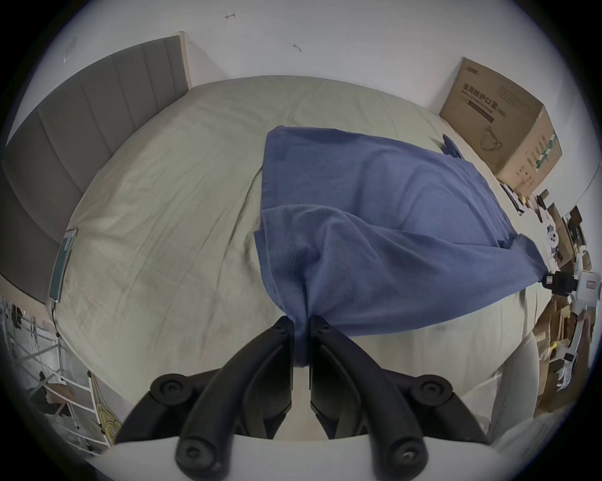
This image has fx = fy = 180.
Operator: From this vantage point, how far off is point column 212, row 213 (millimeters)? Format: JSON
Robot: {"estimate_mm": 203}
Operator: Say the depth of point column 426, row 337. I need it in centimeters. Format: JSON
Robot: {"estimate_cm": 15.5}
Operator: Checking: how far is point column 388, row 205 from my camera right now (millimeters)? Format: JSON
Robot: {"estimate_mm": 231}
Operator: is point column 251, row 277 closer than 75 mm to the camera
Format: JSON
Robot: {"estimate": false}
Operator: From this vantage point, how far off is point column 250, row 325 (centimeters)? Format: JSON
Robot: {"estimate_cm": 14.6}
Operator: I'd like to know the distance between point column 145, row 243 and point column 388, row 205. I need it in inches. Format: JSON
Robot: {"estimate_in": 13.2}
